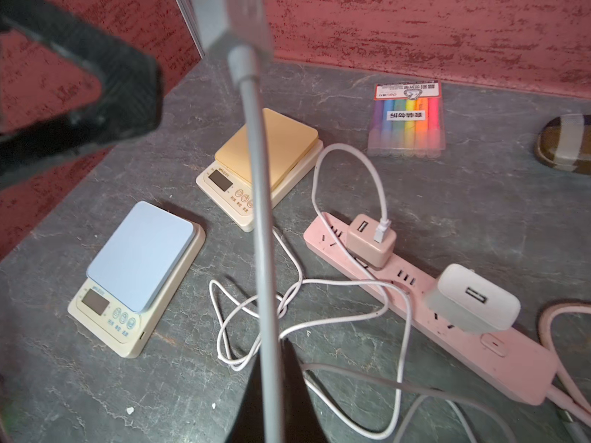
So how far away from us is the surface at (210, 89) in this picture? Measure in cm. 54.3 cm
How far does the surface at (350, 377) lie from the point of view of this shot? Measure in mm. 256 mm
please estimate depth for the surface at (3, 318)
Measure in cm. 34.6 cm
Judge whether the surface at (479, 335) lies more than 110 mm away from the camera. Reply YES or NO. YES
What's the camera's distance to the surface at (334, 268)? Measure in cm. 31.0 cm
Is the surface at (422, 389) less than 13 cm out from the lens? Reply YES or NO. NO
